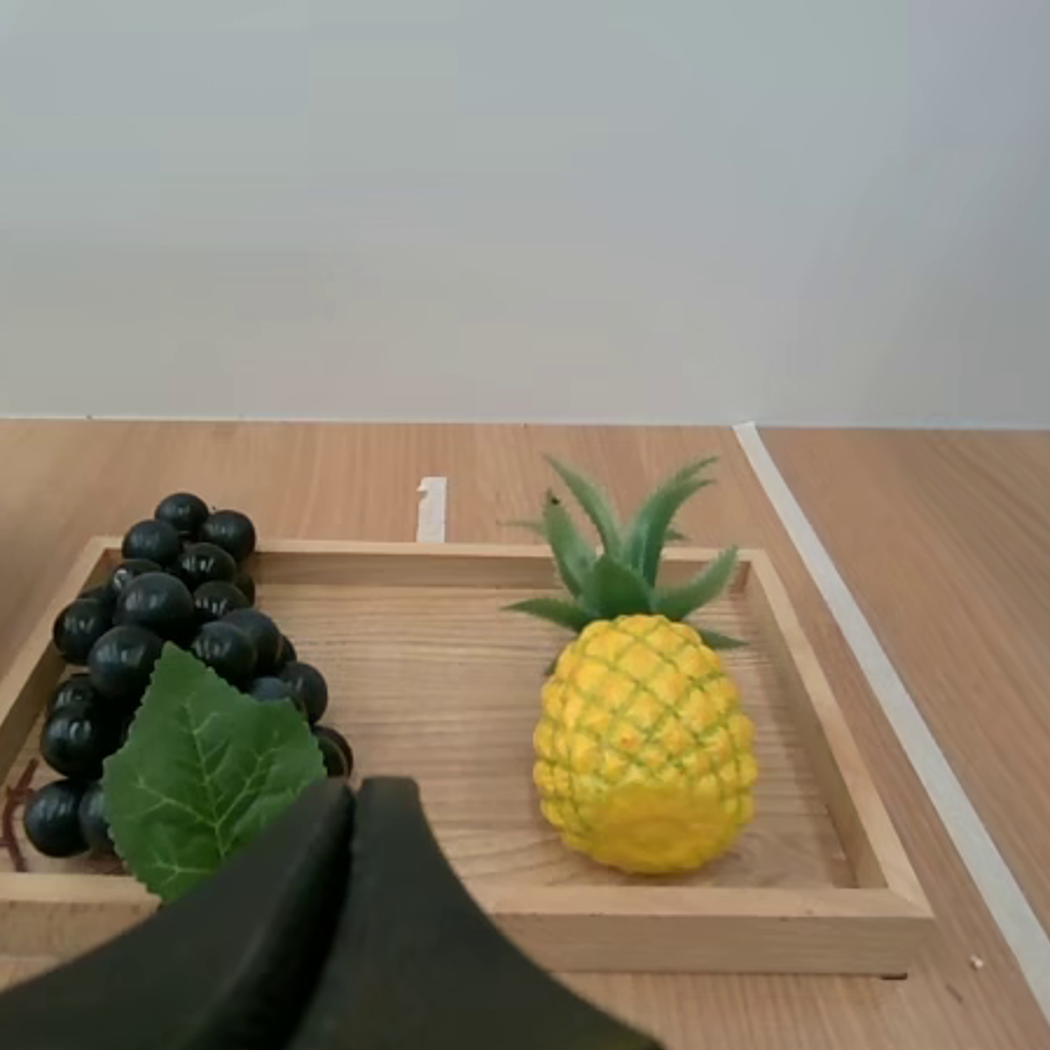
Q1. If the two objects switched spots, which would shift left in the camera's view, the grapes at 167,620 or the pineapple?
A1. The pineapple

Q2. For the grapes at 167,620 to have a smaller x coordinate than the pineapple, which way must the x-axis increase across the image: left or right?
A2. Right

